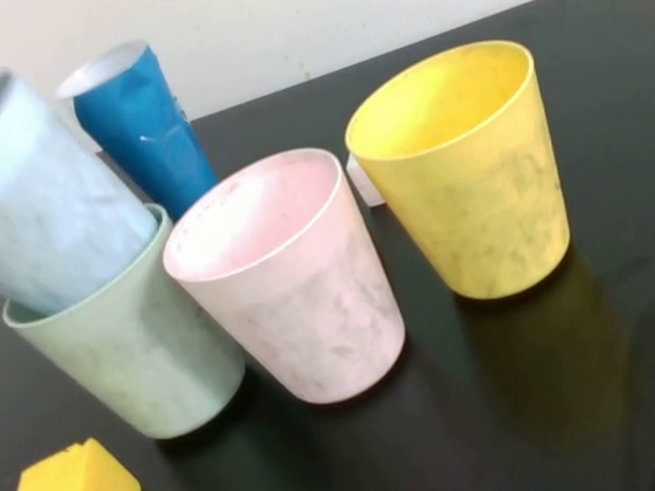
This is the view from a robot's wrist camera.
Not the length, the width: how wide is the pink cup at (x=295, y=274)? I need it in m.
0.065 m.
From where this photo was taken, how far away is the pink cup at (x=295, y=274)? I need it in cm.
27.9 cm.
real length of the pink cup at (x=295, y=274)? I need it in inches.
4.0 in.
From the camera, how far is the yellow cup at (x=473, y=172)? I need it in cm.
28.5 cm.
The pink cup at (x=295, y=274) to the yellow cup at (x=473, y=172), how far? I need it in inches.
2.8 in.
